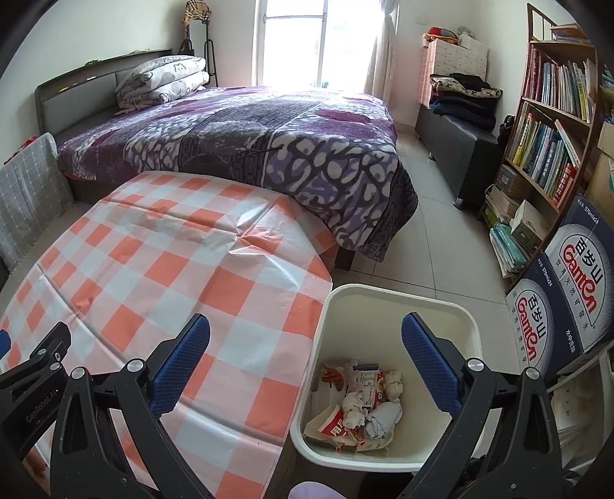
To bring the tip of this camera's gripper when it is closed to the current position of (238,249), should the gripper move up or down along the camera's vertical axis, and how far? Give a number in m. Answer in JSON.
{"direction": "up", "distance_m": 0.038}

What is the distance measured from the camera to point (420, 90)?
164.6 cm

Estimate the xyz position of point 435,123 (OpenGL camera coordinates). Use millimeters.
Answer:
(908, 898, -1315)

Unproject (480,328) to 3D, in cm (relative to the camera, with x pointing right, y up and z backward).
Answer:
(51.5, -23.2, -53.7)

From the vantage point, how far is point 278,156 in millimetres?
482

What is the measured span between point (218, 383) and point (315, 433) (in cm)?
20.4

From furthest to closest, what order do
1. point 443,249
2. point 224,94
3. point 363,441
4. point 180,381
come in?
1. point 224,94
2. point 443,249
3. point 363,441
4. point 180,381

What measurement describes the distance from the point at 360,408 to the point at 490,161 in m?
1.085

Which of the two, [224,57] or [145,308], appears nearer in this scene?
[145,308]

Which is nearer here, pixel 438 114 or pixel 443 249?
pixel 443 249

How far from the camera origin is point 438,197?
3.552 ft

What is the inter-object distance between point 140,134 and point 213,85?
7.434ft

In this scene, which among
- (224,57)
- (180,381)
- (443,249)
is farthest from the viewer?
(224,57)

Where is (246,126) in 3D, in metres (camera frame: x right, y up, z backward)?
(-0.151, 0.311, -0.524)

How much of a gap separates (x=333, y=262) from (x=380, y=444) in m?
0.456

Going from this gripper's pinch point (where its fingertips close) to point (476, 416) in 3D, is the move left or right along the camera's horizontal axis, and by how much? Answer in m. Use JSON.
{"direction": "right", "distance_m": 0.045}

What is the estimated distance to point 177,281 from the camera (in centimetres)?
28.8

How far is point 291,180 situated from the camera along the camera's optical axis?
488 mm

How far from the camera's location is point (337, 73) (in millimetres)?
1926

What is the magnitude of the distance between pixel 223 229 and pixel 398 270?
0.541 m

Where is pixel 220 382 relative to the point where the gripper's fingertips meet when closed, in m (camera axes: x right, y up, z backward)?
(-0.090, -0.097, -0.074)

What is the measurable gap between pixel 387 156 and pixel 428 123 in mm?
1543

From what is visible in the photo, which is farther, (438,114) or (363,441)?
(438,114)

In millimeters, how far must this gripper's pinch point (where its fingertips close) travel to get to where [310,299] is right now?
157

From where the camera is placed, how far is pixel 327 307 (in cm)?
27.6

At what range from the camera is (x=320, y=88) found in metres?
1.459

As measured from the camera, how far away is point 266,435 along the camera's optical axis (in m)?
0.167
